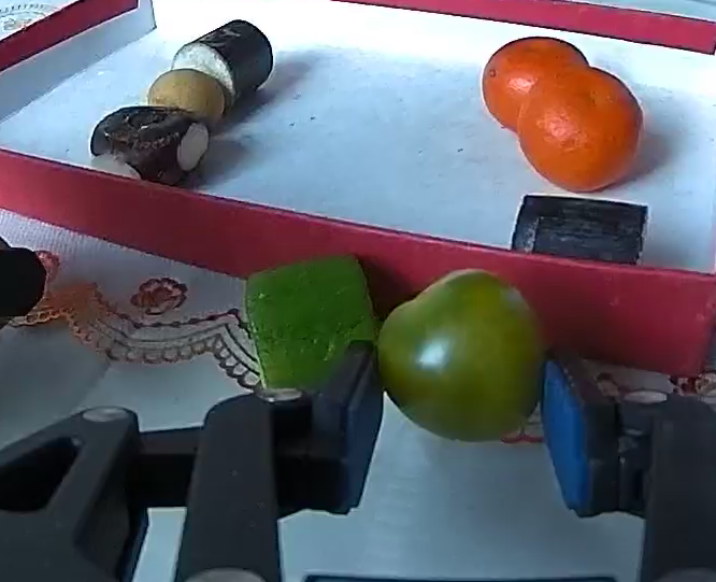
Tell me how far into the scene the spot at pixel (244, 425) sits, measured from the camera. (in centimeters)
9.3 cm.
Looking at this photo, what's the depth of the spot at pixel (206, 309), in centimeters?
23.8 cm.
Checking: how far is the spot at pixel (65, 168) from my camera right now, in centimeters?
24.7 cm.
